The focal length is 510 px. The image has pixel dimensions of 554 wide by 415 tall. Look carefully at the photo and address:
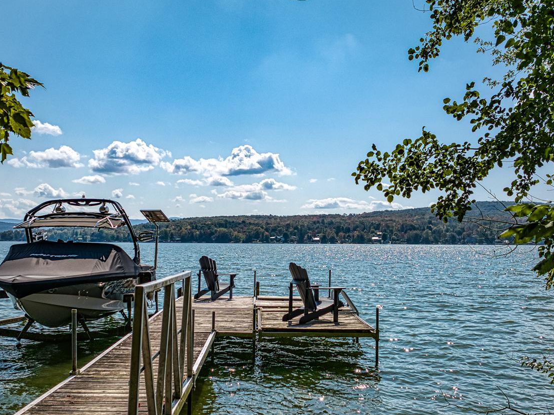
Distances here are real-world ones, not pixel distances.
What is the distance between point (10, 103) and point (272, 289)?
3100 cm

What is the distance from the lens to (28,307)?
42.9ft

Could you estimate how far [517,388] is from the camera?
11.6 metres

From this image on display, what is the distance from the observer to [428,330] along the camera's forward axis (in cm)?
1929

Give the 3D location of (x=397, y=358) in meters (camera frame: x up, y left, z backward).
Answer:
(-4.35, -3.44, -14.32)

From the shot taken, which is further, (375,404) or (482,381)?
(482,381)

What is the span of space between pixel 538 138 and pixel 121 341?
29.6ft

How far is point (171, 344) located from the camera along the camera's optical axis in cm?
650

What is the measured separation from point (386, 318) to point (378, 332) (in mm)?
9274

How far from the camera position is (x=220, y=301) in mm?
18218

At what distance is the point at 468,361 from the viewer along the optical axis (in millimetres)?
14210

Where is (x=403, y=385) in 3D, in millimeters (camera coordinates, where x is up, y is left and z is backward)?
(-4147, -2925, -11559)

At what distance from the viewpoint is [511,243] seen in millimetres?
2880

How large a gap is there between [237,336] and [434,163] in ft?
30.5

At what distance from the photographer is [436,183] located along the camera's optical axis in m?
4.74

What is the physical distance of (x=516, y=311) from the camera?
82.1 ft

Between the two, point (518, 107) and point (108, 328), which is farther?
point (108, 328)

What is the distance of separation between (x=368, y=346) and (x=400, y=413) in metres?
5.92

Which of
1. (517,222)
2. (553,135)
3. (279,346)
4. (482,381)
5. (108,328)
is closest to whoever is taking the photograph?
(517,222)

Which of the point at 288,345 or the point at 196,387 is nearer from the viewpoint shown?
the point at 196,387

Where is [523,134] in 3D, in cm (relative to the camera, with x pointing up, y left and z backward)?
(62, -213, -456)

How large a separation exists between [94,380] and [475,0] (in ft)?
24.3

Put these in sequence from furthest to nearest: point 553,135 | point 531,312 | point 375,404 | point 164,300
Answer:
point 531,312
point 375,404
point 164,300
point 553,135
